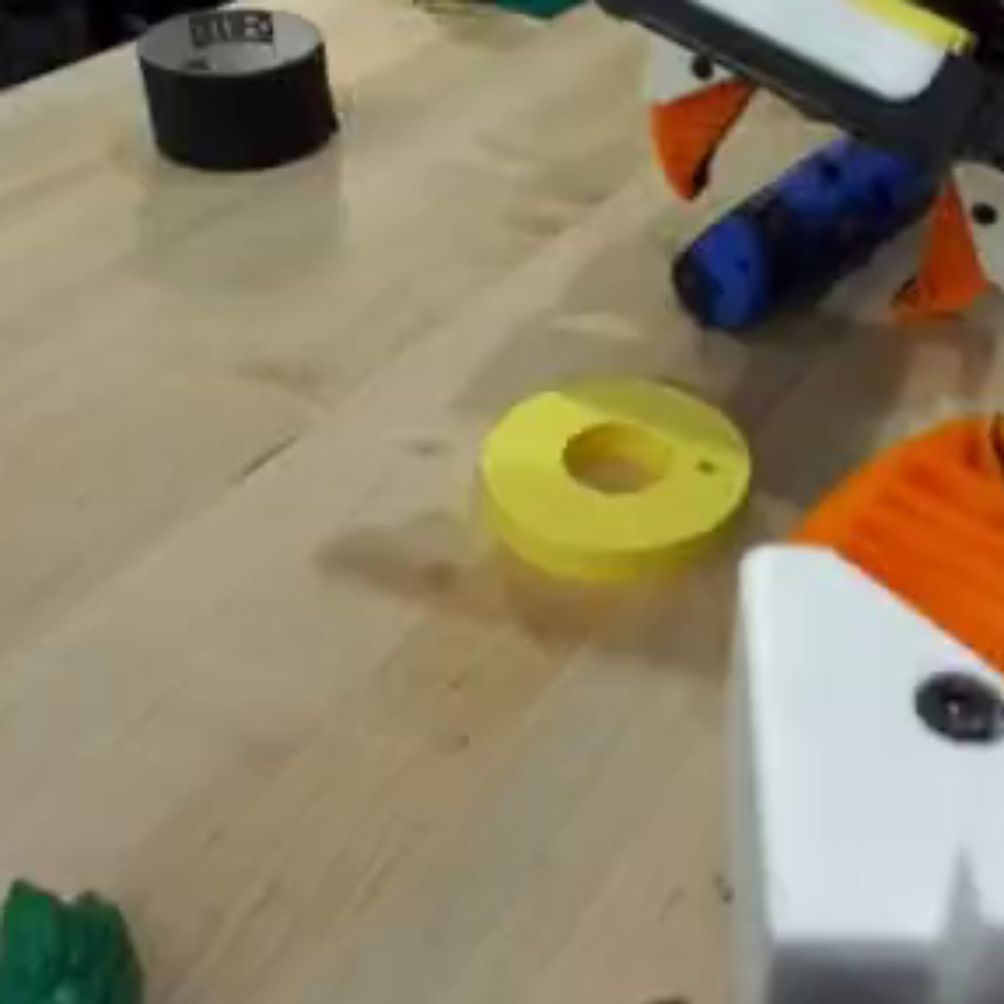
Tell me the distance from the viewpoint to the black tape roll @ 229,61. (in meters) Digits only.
0.600
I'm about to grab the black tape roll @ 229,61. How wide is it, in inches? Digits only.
3.1
